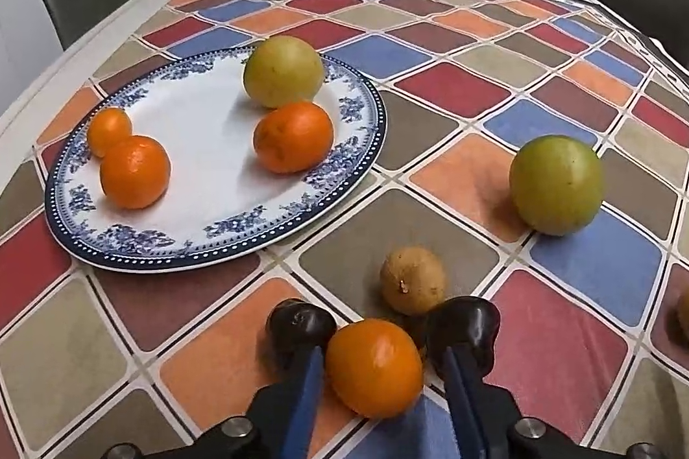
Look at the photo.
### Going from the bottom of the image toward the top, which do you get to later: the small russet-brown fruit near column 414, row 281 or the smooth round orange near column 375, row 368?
The small russet-brown fruit.

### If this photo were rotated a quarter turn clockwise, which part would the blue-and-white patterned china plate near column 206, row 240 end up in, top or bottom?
Top.

